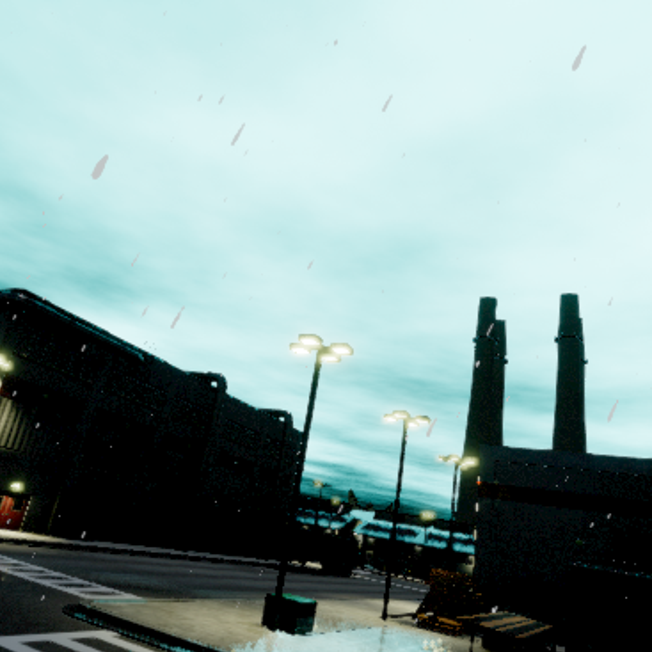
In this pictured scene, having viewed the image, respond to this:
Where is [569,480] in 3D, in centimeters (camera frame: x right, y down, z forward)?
(1511, 976, 3645)

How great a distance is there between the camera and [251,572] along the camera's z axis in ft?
143

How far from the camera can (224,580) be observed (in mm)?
34310

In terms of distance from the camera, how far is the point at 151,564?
1390 inches

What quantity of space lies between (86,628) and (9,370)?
26.0 m

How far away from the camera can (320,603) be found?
96.6ft

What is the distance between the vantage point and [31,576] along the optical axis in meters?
21.4

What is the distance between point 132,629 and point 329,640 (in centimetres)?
686

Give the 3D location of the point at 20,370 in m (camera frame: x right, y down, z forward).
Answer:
(-20.34, 3.04, 36.68)

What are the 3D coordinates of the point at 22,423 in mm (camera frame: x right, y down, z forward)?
(-20254, 6590, 36756)

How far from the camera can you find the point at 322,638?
19.0 m

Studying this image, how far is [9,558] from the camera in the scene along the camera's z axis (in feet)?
82.2

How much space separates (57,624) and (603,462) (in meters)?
32.0

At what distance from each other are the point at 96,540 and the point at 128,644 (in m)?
31.0

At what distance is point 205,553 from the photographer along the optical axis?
170ft

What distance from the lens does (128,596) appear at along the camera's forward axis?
2139 cm

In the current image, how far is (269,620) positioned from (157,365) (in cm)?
3246
